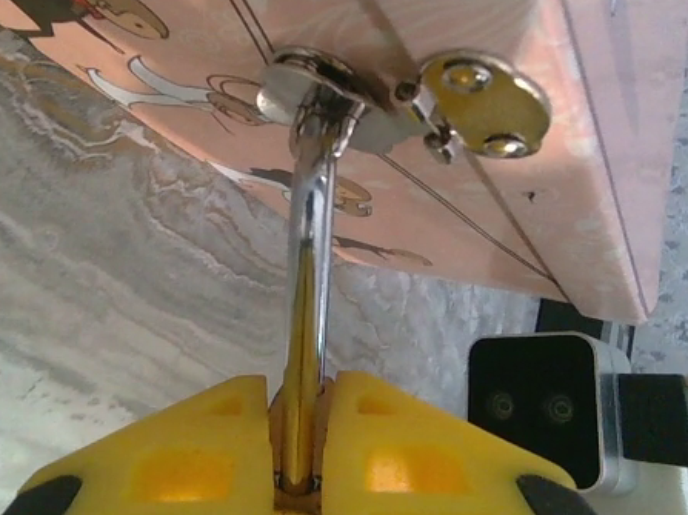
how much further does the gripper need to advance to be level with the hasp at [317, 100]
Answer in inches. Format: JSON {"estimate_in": 0.3}
